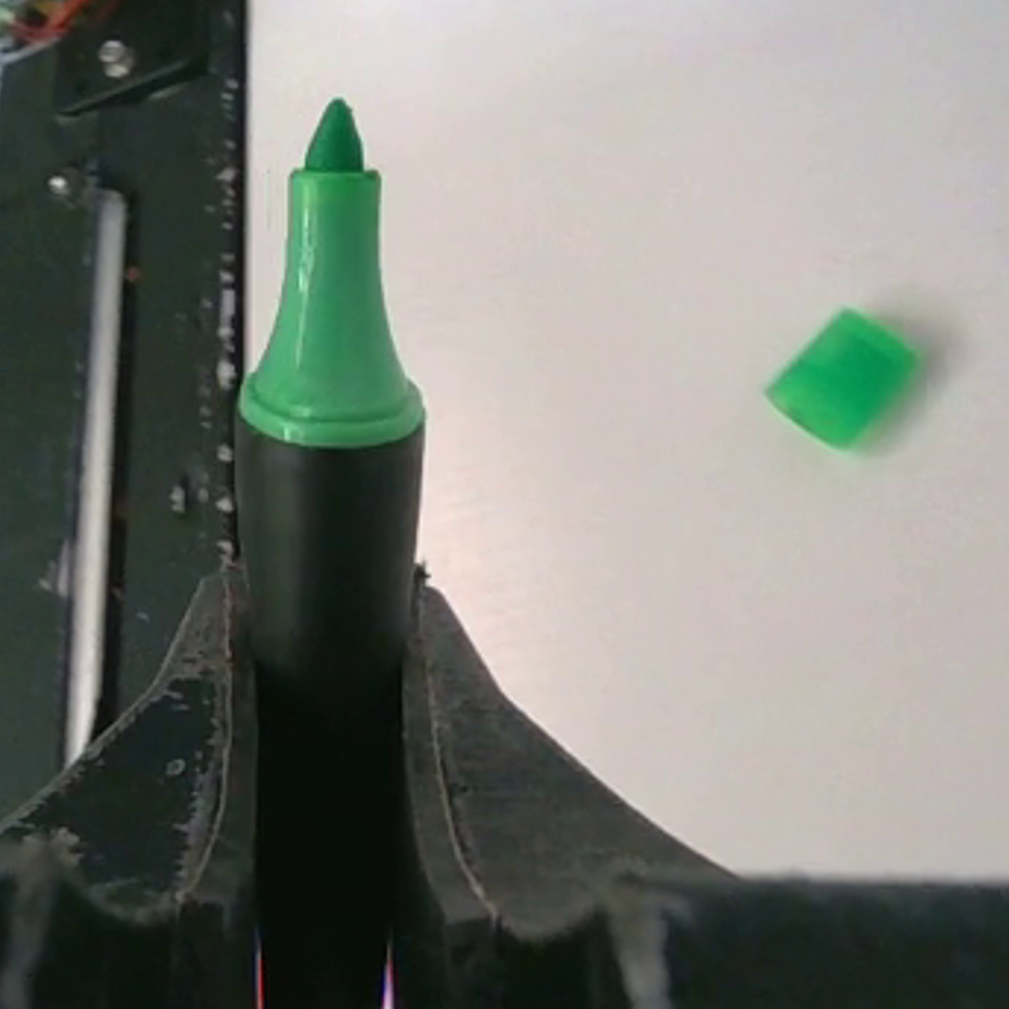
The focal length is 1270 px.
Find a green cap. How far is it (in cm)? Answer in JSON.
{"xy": [837, 391], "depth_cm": 32.1}
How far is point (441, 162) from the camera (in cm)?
42.2
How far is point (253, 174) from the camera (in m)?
0.460
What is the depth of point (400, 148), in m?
0.434
